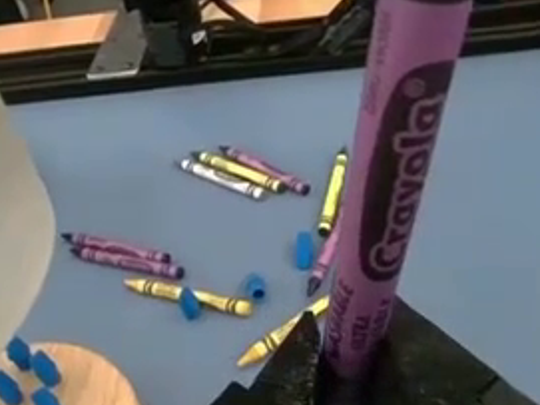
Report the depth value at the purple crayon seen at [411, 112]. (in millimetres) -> The camera is 66 millimetres from the purple crayon seen at [411, 112].
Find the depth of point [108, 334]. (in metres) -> That's 0.407 metres.
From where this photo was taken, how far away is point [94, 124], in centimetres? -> Close to 58.0 centimetres.
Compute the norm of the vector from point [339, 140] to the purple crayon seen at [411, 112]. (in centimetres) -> That's roughly 45.6 centimetres.
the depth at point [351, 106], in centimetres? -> Its depth is about 54.6 centimetres.
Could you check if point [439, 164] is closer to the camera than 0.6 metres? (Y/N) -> Y
